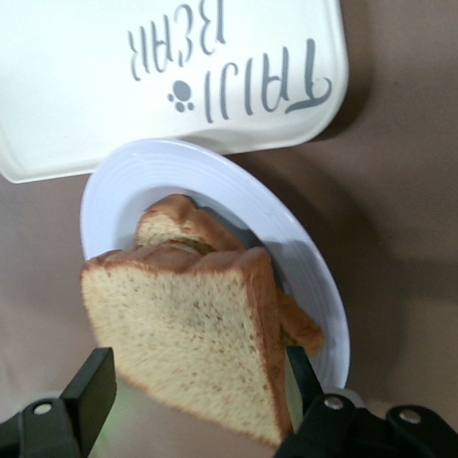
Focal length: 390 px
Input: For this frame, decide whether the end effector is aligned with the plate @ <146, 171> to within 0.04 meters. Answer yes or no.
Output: No.
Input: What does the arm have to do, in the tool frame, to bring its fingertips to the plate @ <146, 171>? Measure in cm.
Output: 3.8 centimeters left, then 8.0 centimeters up, then 8.9 centimeters forward.
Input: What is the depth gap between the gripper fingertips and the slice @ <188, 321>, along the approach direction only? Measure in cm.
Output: 4.7 centimeters.
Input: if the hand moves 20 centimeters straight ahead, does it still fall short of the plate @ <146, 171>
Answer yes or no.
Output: No.
